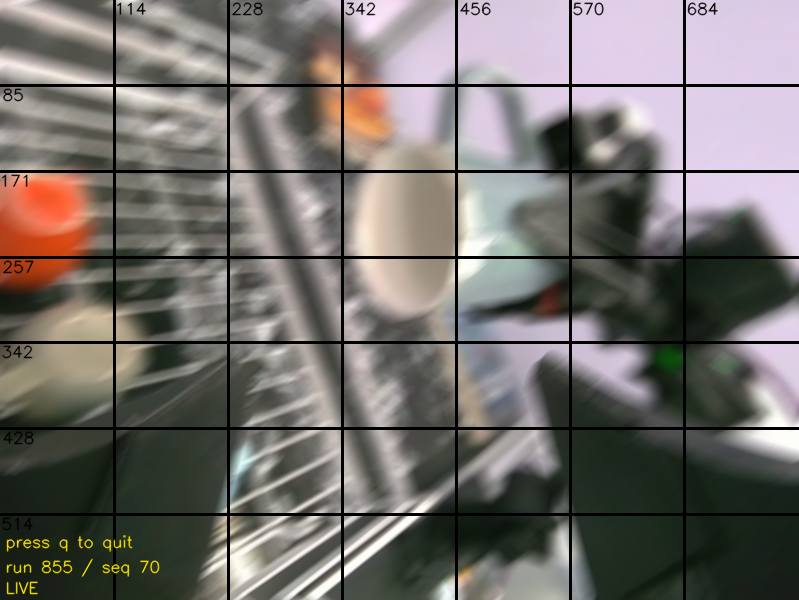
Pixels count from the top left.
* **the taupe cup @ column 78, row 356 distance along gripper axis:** 6.5 centimetres
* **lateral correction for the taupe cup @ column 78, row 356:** left: 17.5 centimetres
